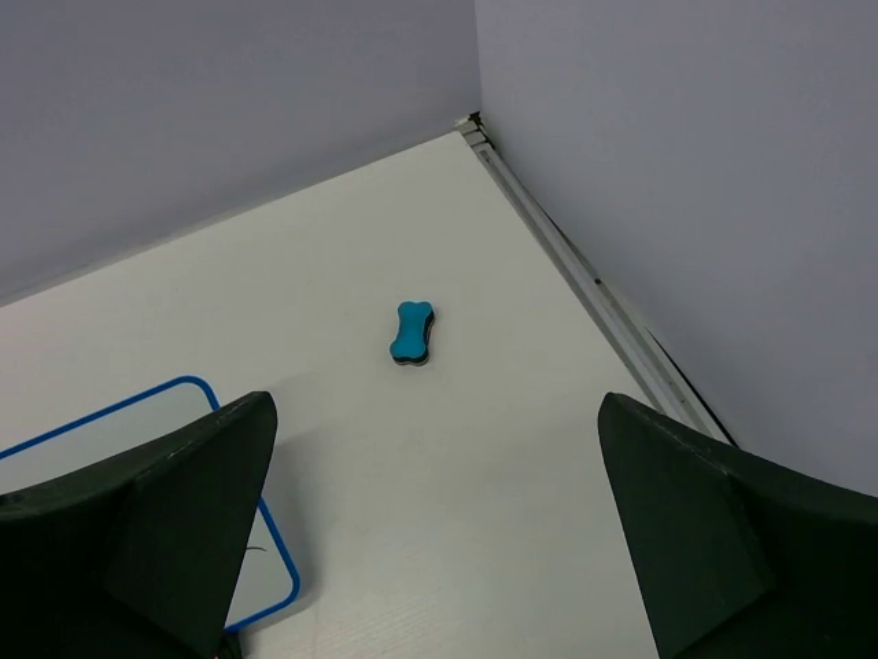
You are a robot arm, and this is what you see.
How far across, left or right, is the small blue eraser from the jaws? Use inches. Tell me briefly. Answer: About 1.0in to the left.
Along the gripper's pointing direction, would the small blue eraser lie beyond a 20in advance? Yes or no? Answer: No.
